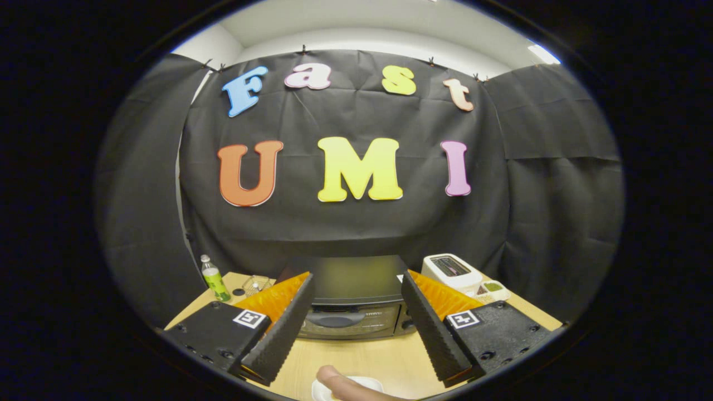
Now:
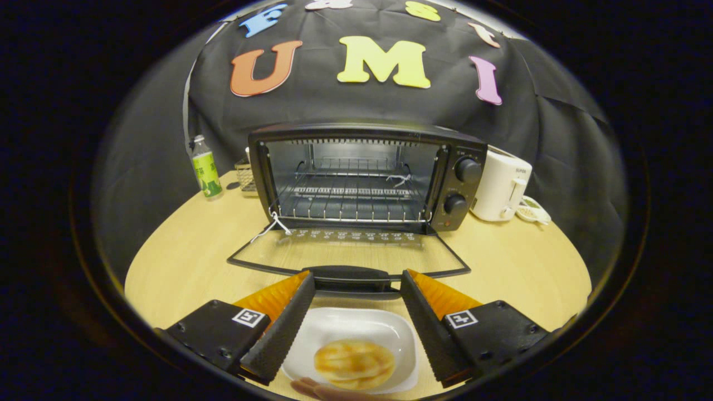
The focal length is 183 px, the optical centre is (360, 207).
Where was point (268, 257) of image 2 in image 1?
hidden
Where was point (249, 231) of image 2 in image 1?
hidden
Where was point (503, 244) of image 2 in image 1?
hidden
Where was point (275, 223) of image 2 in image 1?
hidden
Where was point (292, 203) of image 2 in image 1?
hidden
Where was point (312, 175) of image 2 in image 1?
hidden
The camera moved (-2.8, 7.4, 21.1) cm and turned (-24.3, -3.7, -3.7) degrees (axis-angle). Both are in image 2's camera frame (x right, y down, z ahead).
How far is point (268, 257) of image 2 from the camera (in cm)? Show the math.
In image 1: hidden, so can't triangulate
Depth: about 25.4 cm
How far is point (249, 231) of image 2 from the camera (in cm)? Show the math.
In image 1: hidden, so can't triangulate
Depth: about 30.5 cm
